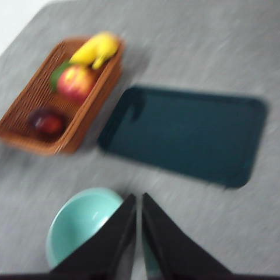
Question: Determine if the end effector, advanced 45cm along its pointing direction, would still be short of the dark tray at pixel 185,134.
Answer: no

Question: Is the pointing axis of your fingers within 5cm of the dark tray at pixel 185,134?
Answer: no

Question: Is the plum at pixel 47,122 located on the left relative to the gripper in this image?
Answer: yes

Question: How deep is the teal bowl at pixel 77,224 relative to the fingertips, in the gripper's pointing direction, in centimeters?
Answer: It's 21.6cm.

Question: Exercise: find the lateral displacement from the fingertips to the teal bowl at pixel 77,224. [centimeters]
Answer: Something like 8.9cm to the left.

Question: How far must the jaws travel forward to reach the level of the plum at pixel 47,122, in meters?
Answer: Approx. 0.374m.

